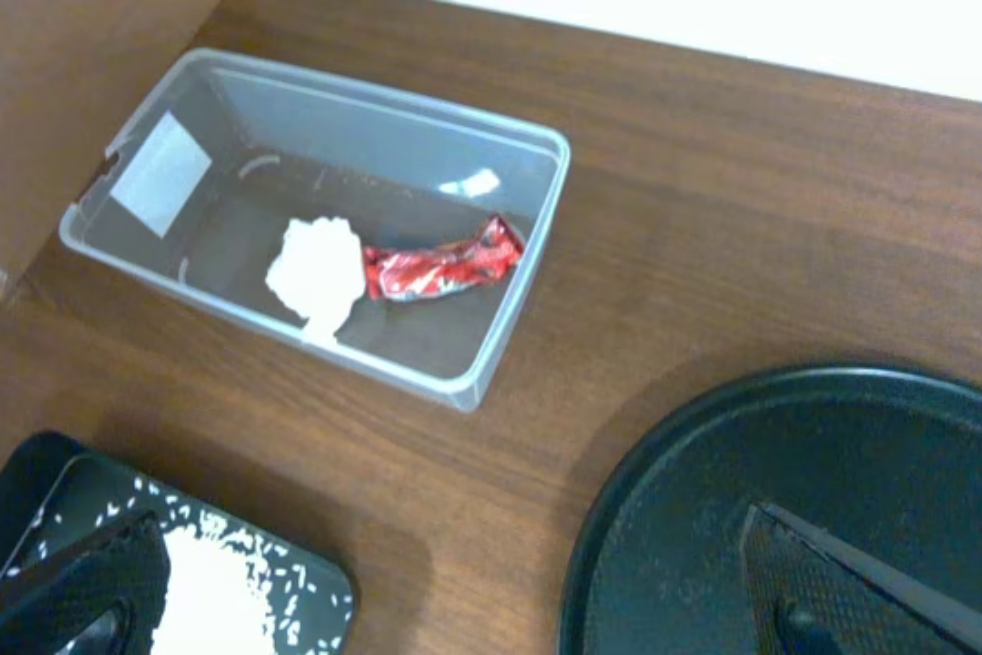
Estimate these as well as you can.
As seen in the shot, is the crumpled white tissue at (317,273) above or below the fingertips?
Above
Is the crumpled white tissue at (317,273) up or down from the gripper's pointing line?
Down
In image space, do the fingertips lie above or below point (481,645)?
Above
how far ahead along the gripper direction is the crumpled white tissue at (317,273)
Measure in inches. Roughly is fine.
14 inches
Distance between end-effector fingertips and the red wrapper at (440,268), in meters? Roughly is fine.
0.34 meters
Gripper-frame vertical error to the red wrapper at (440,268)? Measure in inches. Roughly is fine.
3 inches down
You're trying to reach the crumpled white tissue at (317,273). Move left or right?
Left
